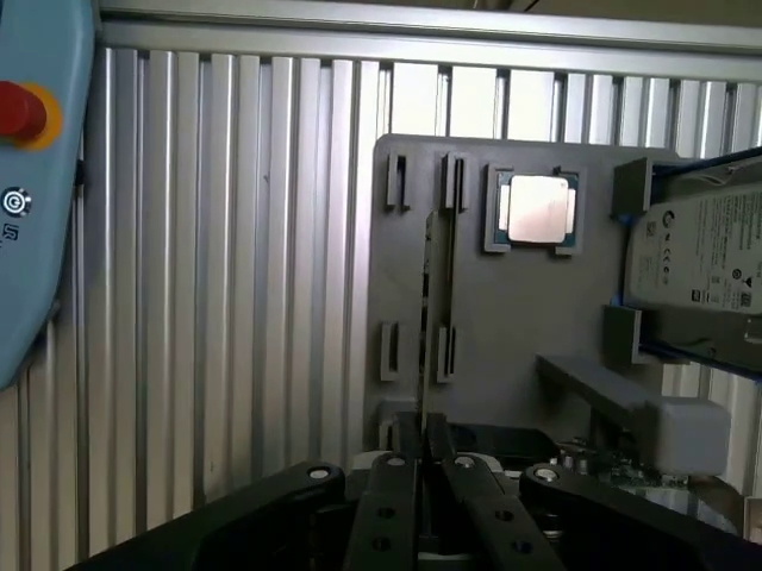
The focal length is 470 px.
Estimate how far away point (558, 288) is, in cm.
31.7
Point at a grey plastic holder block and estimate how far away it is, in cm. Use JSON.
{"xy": [681, 434], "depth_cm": 18.3}
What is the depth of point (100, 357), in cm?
31.5
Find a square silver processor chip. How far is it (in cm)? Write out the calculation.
Position in the image: (538, 205)
Opposite edges: (499, 207), (573, 211)
Span in pixels = sqrt((573 - 499)^2 + (211 - 207)^2) = 74 px
Physical span ≈ 4.8 cm
Depth = focal length * physical span / span in pixels = 470 * 4.8 / 74 = 30.5 cm
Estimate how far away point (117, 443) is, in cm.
31.9
